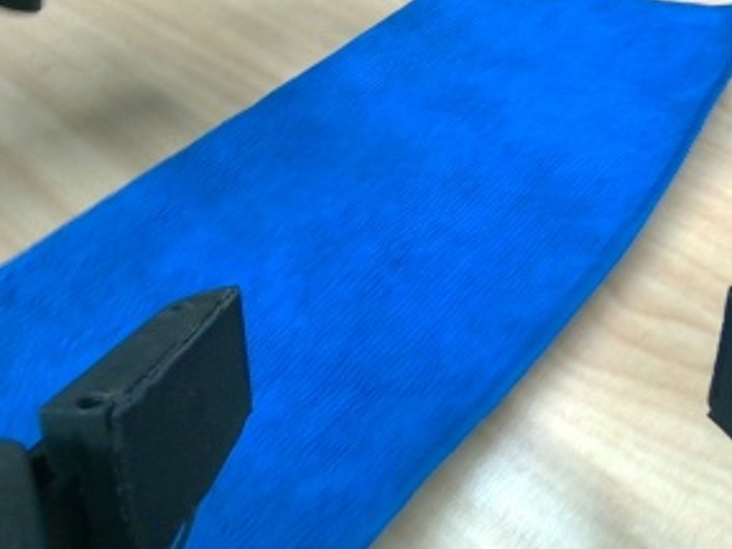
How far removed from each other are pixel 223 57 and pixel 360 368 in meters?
0.191

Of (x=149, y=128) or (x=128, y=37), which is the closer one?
(x=149, y=128)

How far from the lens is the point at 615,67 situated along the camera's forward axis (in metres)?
0.220

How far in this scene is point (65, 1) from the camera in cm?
33.8

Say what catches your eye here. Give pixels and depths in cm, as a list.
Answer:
- cloth (404, 200): 19.5 cm

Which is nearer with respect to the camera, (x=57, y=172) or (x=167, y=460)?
(x=167, y=460)

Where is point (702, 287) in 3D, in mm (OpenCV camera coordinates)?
(104, 4, 160)

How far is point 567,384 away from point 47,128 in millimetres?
245

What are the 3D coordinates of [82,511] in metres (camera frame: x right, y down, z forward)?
(-0.031, 0.026, 0.065)

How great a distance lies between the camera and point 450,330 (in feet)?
0.532

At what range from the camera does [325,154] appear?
0.705 ft

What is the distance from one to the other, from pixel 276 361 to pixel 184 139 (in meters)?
0.125

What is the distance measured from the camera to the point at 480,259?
0.174 metres

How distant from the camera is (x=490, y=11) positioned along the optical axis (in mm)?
253

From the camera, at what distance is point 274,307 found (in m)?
0.175

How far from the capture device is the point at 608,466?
0.444 feet

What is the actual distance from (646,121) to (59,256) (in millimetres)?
216

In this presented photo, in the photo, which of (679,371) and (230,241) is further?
(230,241)
